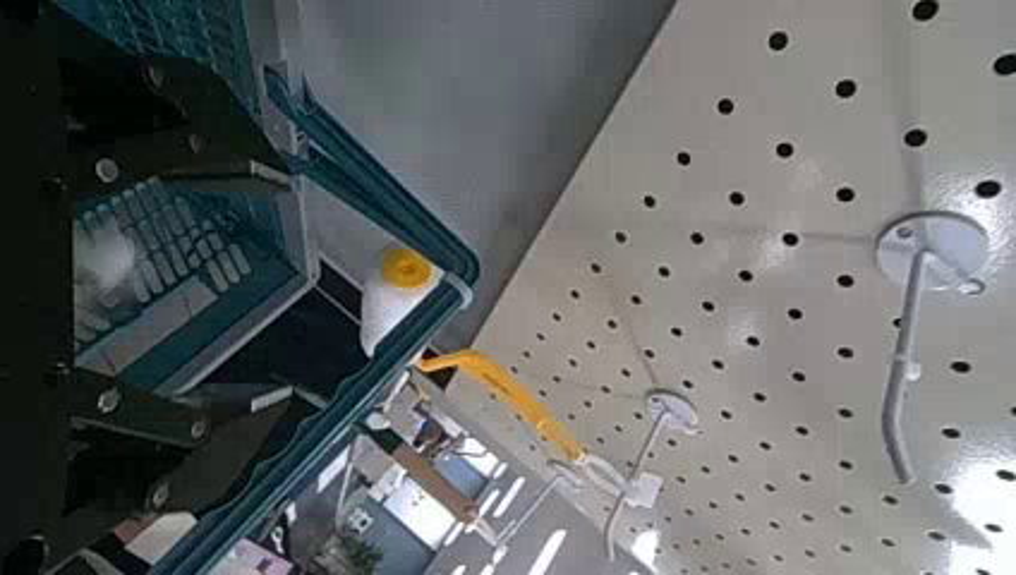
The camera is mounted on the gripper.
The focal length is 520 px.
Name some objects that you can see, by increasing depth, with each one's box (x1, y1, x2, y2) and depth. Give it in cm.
1. white metal hook: [877, 213, 987, 484], 19.0 cm
2. teal plastic basket: [60, 0, 479, 575], 22.3 cm
3. white pegboard: [474, 0, 1016, 575], 24.6 cm
4. yellow plastic tool: [419, 350, 587, 465], 30.5 cm
5. white metal hook: [604, 388, 697, 563], 33.1 cm
6. white metal hook: [496, 460, 585, 549], 46.6 cm

